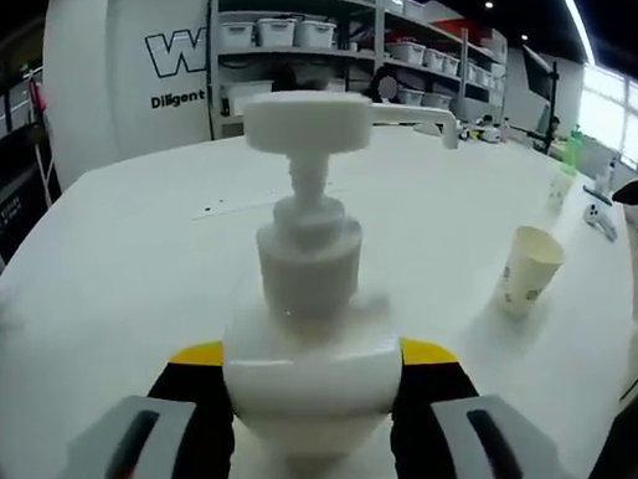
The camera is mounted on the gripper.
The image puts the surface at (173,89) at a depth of 1.95 m.
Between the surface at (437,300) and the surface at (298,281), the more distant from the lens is the surface at (437,300).
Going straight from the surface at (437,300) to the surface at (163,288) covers 0.32 m.
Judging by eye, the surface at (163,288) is 0.27 m from the camera.
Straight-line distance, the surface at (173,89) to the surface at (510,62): 5.55 m.
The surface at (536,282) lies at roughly 0.19 m from the camera.
